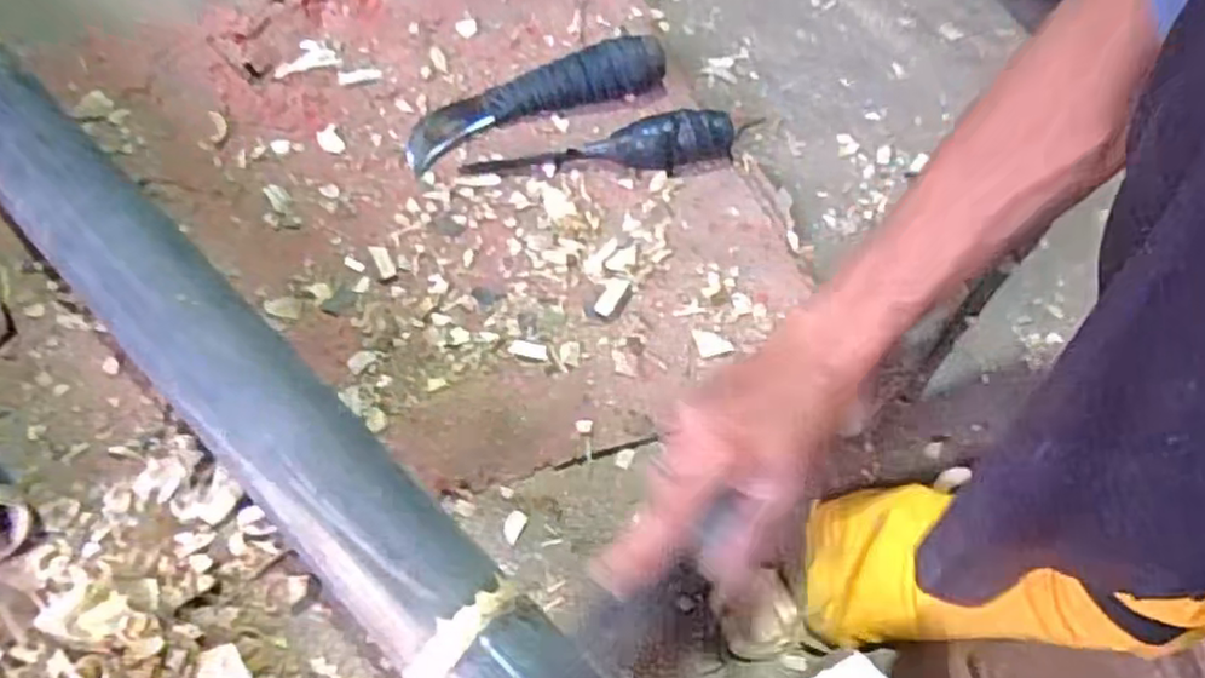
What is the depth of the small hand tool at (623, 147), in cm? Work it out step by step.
Edges: (466, 175), (725, 111)
Real span across the view ≈ 19.7 cm
Span in pixels = √((725 − 466)² + (175 − 111)²) = 267 px
Focal length ≈ 860 px
Distance from the camera = focal length × real span ÷ span in pixels = 860 × 19.7 ÷ 267 = 63.5 cm
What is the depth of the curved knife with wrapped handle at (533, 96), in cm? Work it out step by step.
Edges: (406, 146), (664, 51)
Real span across the view ≈ 21.0 cm
Span in pixels = √((664 − 406)² + (146 − 51)²) = 275 px
Distance from the camera = focal length × real span ÷ span in pixels = 860 × 21.0 ÷ 275 = 65.7 cm
